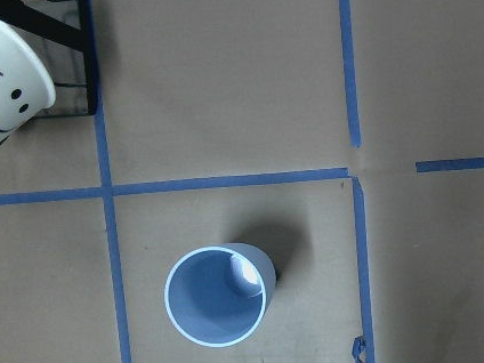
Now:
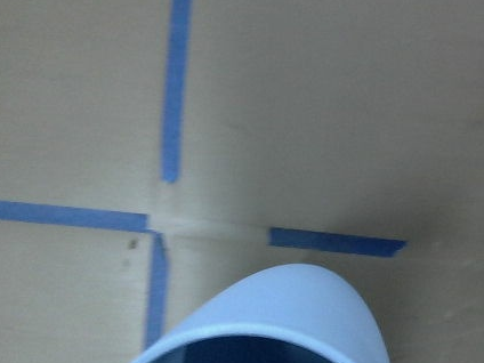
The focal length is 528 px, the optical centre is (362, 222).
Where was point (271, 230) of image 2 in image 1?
[416, 163]
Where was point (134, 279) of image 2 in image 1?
[345, 205]
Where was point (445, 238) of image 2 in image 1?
out of view
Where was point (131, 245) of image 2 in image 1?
[341, 186]
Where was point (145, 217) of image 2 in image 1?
[346, 169]
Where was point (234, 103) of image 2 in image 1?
[386, 97]
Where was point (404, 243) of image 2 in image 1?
out of view
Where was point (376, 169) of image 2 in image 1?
[470, 118]
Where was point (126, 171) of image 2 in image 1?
[333, 145]
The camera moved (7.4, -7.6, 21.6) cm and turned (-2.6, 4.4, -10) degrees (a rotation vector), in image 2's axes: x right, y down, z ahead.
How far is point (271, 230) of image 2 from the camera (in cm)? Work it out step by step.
Same point in image 1: (416, 163)
Lens distortion: small
With the camera's turn undone = (416, 163) rotated by (2.6, -4.4, 10) degrees = (387, 146)
Shift in x = 387 - 271 = 116 px
Pixels from centre = 387 - 362 = 25 px
Depth = (focal length * move right - pixels from centre * move ahead) / shift = (528 * 7.4 - 25 * 21.6) / 116 = (3907.2 - 540) / 116 = 3367.2 / 116 = 29.0 cm
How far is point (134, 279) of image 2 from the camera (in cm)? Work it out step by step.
Same point in image 1: (345, 205)
Lens distortion: small
With the camera's turn undone = (345, 205) rotated by (2.6, -4.4, 10) degrees = (310, 175)
Shift in x = 310 - 134 = 176 px
Pixels from centre = 310 - 362 = -52 px
Depth = (focal length * move right - pixels from centre * move ahead) / shift = (528 * 7.4 - (-52) * 21.6) / 176 = (3907.2 - (-1123.2)) / 176 = 5030.4 / 176 = 28.6 cm
